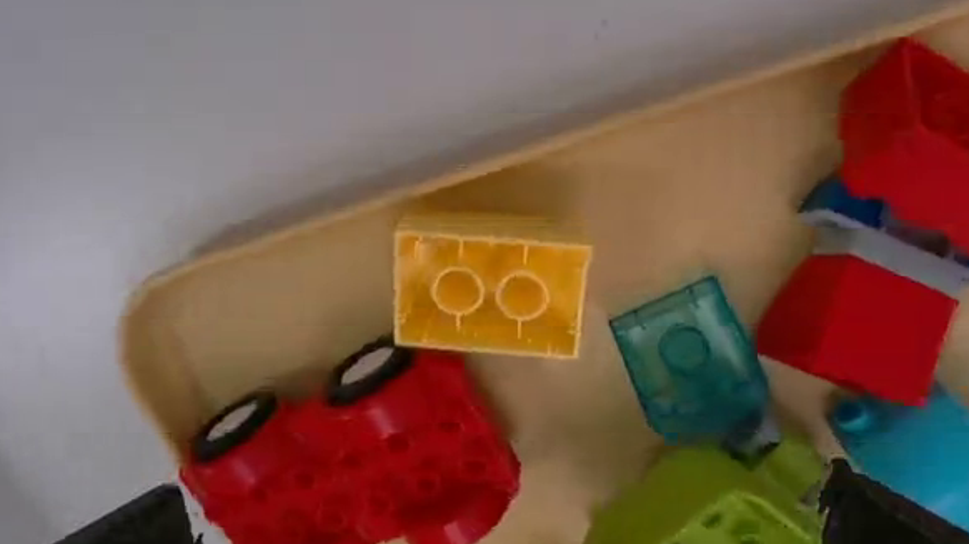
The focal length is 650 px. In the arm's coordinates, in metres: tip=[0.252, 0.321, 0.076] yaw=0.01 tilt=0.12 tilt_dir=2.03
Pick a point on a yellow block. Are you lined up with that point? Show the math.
Yellow block: pixel (491, 286)
Where the gripper would land: (524, 315)
Offset right in the picture ≈ -0.008 m
Offset up in the picture ≈ 0.006 m
Picture right, in the arm's axes = (cos(yaw), sin(yaw)) = (cos(0.01), sin(0.01)) = (1.000, 0.010)
Picture up, in the arm's axes = (-sin(yaw), cos(yaw)) = (-0.010, 1.000)
Move = offset right × picture right + offset up × picture up = -0.008 × (1.000, 0.010) + 0.006 × (-0.010, 1.000) = (-0.008, 0.006) m
Goal = tip + move = (0.252, 0.321) + (-0.008, 0.006) = (0.244, 0.327) m
Length of the move = √((-0.008)² + 0.006²) = 0.010 m
Lined up (within 0.02 m)? 0.010 < 0.02, so yes
